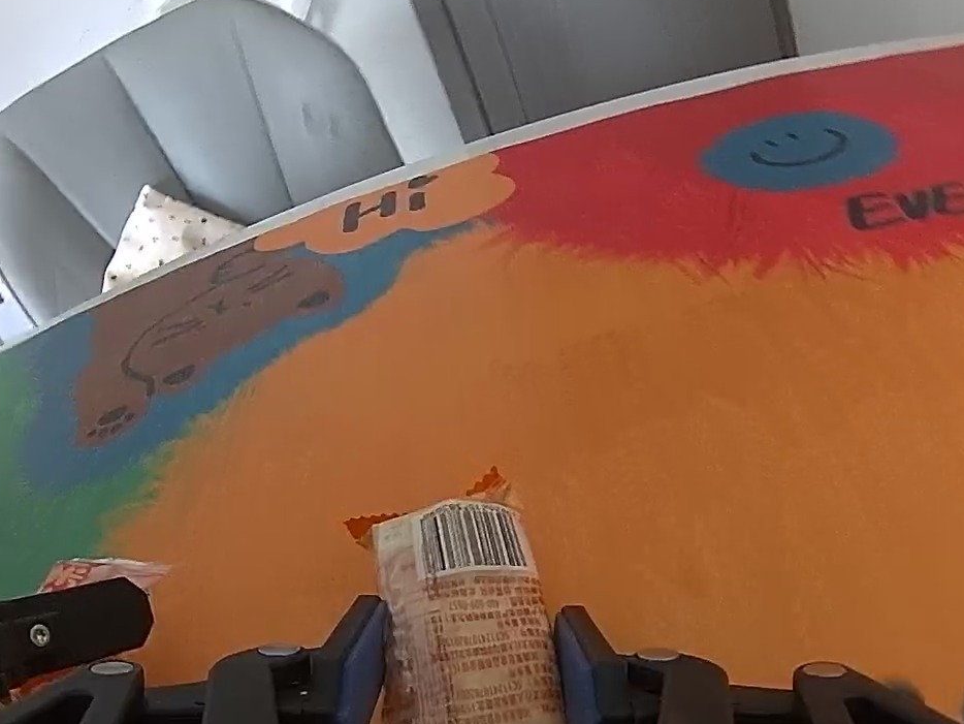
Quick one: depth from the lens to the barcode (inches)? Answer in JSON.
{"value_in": 5.7}

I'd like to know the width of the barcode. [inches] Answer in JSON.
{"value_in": 0.8}

